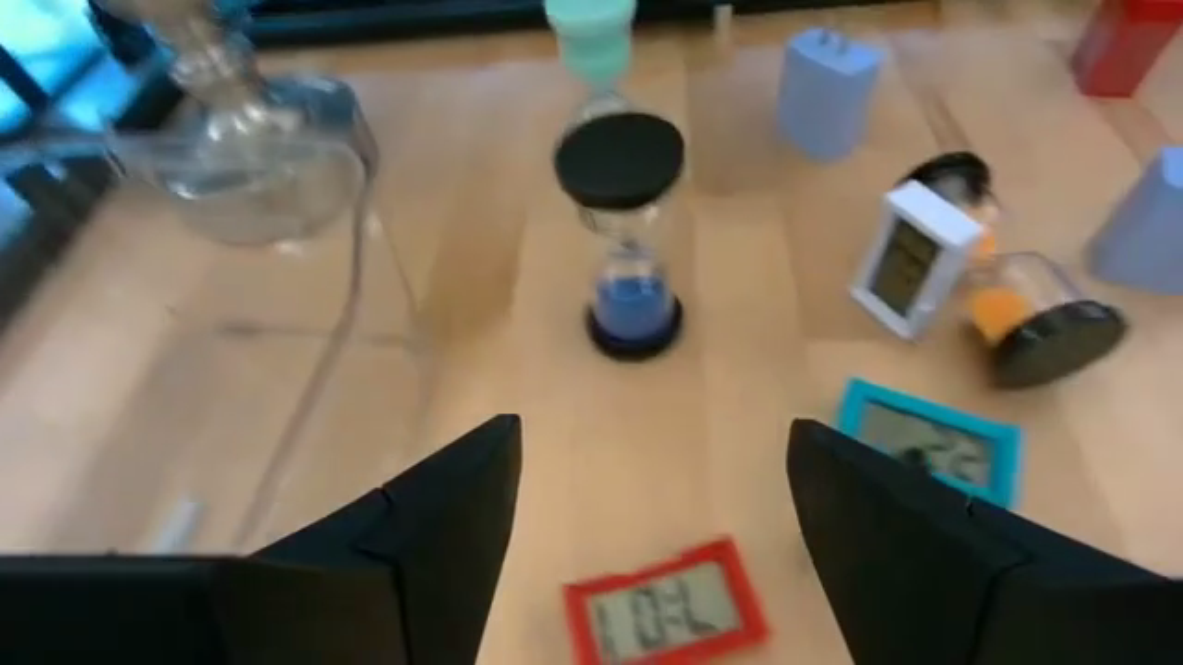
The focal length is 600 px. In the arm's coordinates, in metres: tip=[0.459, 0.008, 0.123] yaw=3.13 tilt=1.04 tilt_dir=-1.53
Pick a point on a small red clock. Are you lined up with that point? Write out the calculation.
Small red clock: at (670, 616)
Going straight down, the gripper lands at: (655, 616)
Gap right in the image ≈ 0.005 m
Gap up in the image ≈ 0.000 m
Image right, in the arm's axes = (cos(yaw), sin(yaw)) = (cos(3.13), sin(3.13)) = (-1.000, 0.012)
Image up, in the arm's axes = (-sin(yaw), cos(yaw)) = (-0.012, -1.000)
Move = gap right × image right + gap up × image up = 0.005 × (-1.000, 0.012) + 0.000 × (-0.012, -1.000) = (-0.005, 0.000) m
Goal = tip + move = (0.459, 0.008) + (-0.005, 0.000) = (0.454, 0.008) m
Length of the move = √((-0.005)² + 0.000²) = 0.005 m
Lined up (within 0.02 m)? 0.005 < 0.02, so yes
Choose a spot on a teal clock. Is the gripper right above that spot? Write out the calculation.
Teal clock: at (934, 440)
Going straight down, the gripper lands at: (655, 616)
Gap right in the image ≈ 0.108 m
Gap up in the image ≈ 0.058 m
Image right, in the arm's axes = (cos(yaw), sin(yaw)) = (cos(3.13), sin(3.13)) = (-1.000, 0.012)
Image up, in the arm's axes = (-sin(yaw), cos(yaw)) = (-0.012, -1.000)
Move = gap right × image right + gap up × image up = 0.108 × (-1.000, 0.012) + 0.058 × (-0.012, -1.000) = (-0.109, -0.057) m
Goal = tip + move = (0.459, 0.008) + (-0.109, -0.057) = (0.350, -0.049) m
Length of the move = √((-0.109)² + (-0.057)²) = 0.123 m
Lined up (within 0.02 m)? 0.123 ≥ 0.02, so no
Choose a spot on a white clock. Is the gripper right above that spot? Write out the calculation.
White clock: at (910, 261)
Going straight down, the gripper lands at: (655, 616)
Gap right in the image ≈ 0.112 m
Gap up in the image ≈ 0.124 m
Image right, in the arm's axes = (cos(yaw), sin(yaw)) = (cos(3.13), sin(3.13)) = (-1.000, 0.012)
Image up, in the arm's axes = (-sin(yaw), cos(yaw)) = (-0.012, -1.000)
Move = gap right × image right + gap up × image up = 0.112 × (-1.000, 0.012) + 0.124 × (-0.012, -1.000) = (-0.113, -0.123) m
Goal = tip + move = (0.459, 0.008) + (-0.113, -0.123) = (0.346, -0.115) m
Length of the move = √((-0.113)² + (-0.123)²) = 0.167 m
Lined up (within 0.02 m)? 0.167 ≥ 0.02, so no
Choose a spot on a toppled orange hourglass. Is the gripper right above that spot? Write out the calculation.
Toppled orange hourglass: at (1036, 314)
Going straight down, the gripper lands at: (655, 616)
Gap right in the image ≈ 0.148 m
Gap up in the image ≈ 0.094 m
Image right, in the arm's axes = (cos(yaw), sin(yaw)) = (cos(3.13), sin(3.13)) = (-1.000, 0.012)
Image up, in the arm's axes = (-sin(yaw), cos(yaw)) = (-0.012, -1.000)
Move = gap right × image right + gap up × image up = 0.148 × (-1.000, 0.012) + 0.094 × (-0.012, -1.000) = (-0.149, -0.092) m
Goal = tip + move = (0.459, 0.008) + (-0.149, -0.092) = (0.310, -0.084) m
Length of the move = √((-0.149)² + (-0.092)²) = 0.175 m
Lined up (within 0.02 m)? 0.175 ≥ 0.02, so no
